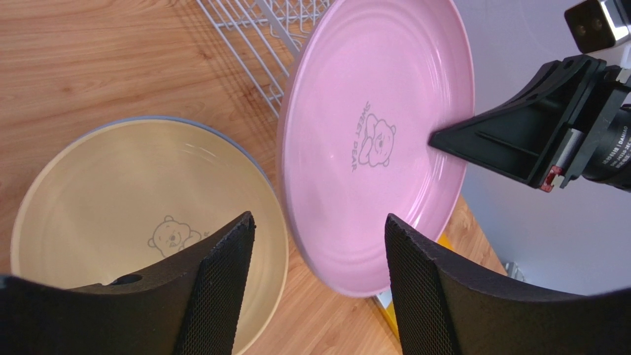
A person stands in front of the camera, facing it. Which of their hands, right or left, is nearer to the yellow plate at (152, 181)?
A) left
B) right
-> B
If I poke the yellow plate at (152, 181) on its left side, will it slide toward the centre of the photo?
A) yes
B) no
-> A
